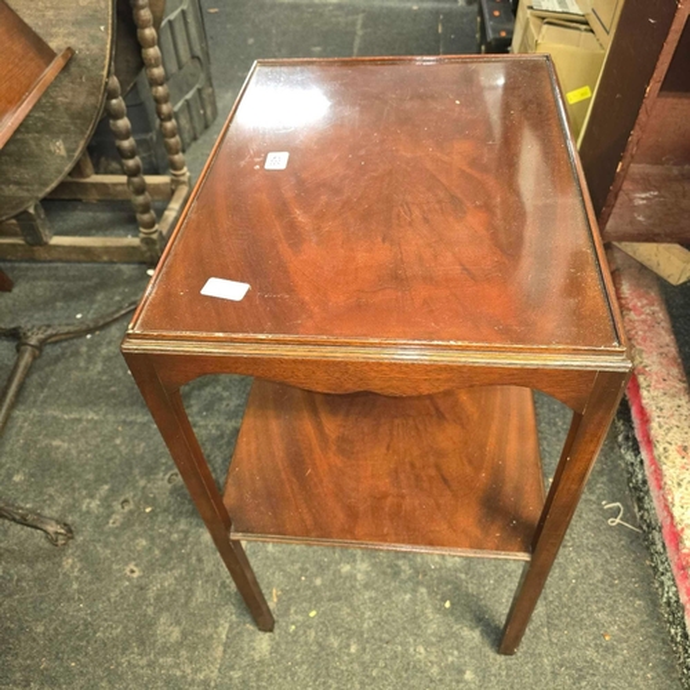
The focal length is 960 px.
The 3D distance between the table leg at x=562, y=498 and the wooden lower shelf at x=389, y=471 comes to 28.3 centimeters.
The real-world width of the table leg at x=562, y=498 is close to 2.9 centimeters.
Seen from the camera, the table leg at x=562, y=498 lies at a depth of 96.5 centimeters.
